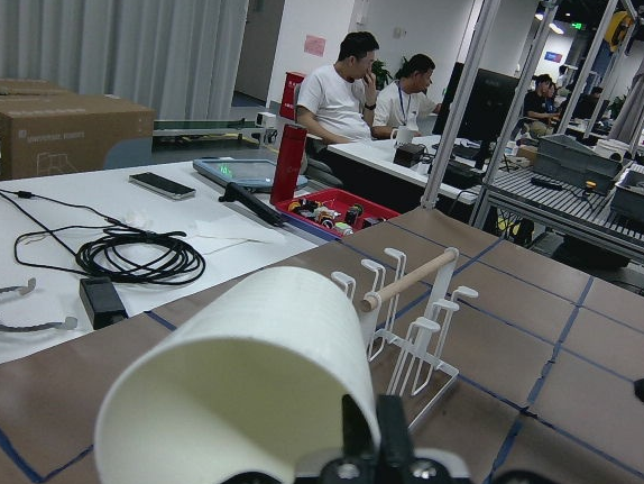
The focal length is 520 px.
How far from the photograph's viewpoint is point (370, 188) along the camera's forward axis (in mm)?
2250

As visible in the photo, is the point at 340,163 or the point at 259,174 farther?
the point at 340,163

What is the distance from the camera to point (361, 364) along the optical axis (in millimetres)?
160

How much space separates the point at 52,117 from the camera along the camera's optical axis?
2656 mm

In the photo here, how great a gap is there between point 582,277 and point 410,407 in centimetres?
78.5

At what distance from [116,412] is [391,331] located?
662 mm

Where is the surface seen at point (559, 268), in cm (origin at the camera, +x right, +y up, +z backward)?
(58.2, -6.6, -125.9)

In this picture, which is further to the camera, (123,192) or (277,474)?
(123,192)

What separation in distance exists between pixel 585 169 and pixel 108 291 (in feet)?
7.023

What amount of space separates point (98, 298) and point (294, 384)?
0.687 metres

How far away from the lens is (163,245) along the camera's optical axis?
41.89 inches

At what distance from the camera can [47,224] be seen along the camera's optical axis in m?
1.051

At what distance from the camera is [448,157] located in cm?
138.8

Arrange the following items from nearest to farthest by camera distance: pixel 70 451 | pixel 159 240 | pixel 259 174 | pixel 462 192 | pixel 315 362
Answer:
pixel 315 362 → pixel 70 451 → pixel 159 240 → pixel 259 174 → pixel 462 192

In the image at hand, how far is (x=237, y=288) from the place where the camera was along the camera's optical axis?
0.186 metres

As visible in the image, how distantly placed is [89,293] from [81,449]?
1.193 ft

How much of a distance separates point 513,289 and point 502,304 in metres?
0.101

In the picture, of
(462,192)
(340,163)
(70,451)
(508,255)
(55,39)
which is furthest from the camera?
(55,39)

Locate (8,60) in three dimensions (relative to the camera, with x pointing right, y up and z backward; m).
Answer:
(-1.891, 1.097, -3.187)

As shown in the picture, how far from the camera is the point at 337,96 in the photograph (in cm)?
290.2

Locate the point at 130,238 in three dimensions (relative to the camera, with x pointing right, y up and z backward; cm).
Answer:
(-38.0, 0.7, -104.8)

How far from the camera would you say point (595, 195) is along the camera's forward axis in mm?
2223

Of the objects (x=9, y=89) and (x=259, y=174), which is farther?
(x=9, y=89)
